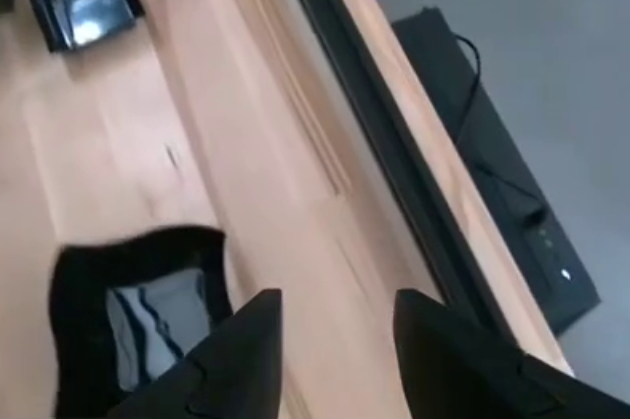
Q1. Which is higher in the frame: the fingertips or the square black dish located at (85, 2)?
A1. The square black dish located at (85, 2).

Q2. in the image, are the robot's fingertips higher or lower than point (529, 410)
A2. Higher.

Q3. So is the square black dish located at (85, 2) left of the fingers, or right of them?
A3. Left.

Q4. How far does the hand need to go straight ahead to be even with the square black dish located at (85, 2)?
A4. Approximately 250 mm.

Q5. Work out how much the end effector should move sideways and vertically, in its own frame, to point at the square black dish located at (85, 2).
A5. 142 mm to the left; 70 mm up.

